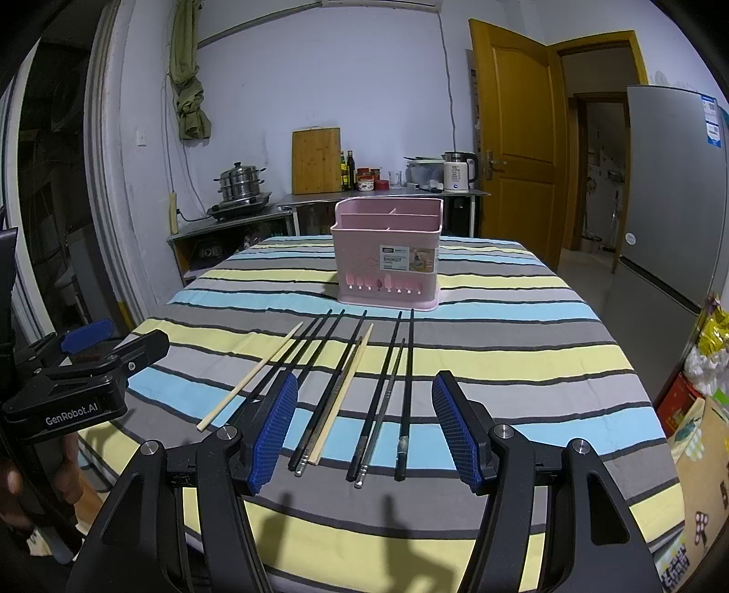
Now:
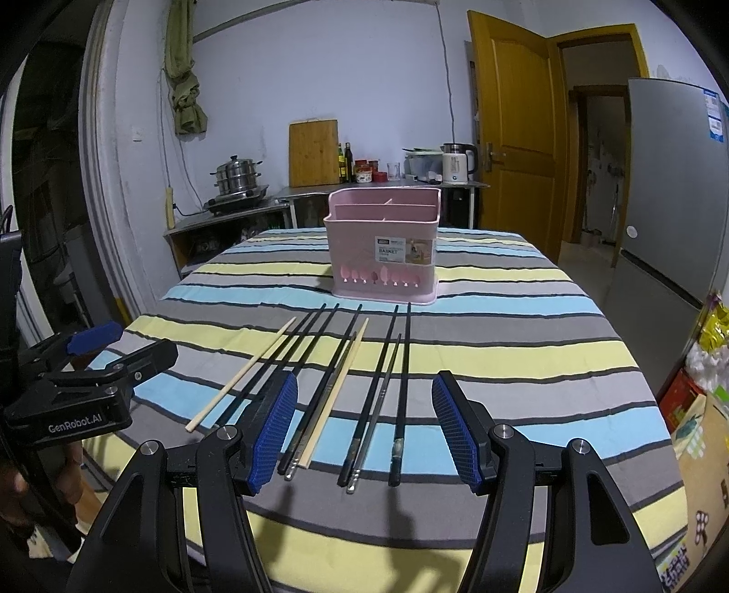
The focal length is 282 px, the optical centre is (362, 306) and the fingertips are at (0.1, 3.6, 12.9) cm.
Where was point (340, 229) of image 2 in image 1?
[346, 237]
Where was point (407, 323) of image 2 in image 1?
[410, 328]
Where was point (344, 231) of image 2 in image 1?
[350, 240]
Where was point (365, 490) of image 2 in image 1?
[371, 485]
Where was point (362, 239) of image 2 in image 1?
[368, 247]
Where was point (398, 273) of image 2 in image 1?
[401, 280]
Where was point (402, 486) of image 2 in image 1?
[407, 481]
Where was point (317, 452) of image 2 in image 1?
[326, 449]
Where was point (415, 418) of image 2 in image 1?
[418, 417]
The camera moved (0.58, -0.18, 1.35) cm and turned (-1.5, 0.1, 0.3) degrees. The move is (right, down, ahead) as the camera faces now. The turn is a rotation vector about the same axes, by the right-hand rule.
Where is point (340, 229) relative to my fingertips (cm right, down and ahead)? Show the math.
Match in image 1: (346, 237)
Lens distortion: small
Corrected for the turn = (346, 237) rotated by (1.5, -0.1, -0.3) degrees = (345, 229)
Disparity in x = 345 - 340 = 5 px, too small to triangulate
Estimated depth: about 34.6 cm
Right of the camera: about -2.8 cm
Down from the camera: about -9.7 cm
Offset = (right, down, depth) - fingertips = (-2.8, -9.7, 34.6) - (0.1, 3.6, 12.9) = (-2.9, -13.3, 21.7) cm
Between the fingers? no
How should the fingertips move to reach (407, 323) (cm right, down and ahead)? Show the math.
Match in image 1: (410, 328)
Lens distortion: small
Corrected for the turn = (410, 328) rotated by (1.5, -0.1, -0.3) degrees = (410, 320)
Disparity in x = 410 - 407 = 3 px, too small to triangulate
Estimated depth: about 32.6 cm
Right of the camera = (x - centre x) * depth / focal length = (407 - 362) * 32.6 / 282 = 5.2 cm
Down from the camera = (y - centre y) * depth / focal length = (323 - 306) * 32.6 / 282 = 2.0 cm
Offset = (right, down, depth) - fingertips = (5.2, 2.0, 32.6) - (0.1, 3.6, 12.9) = (5.1, -1.6, 19.7) cm
Between the fingers? no
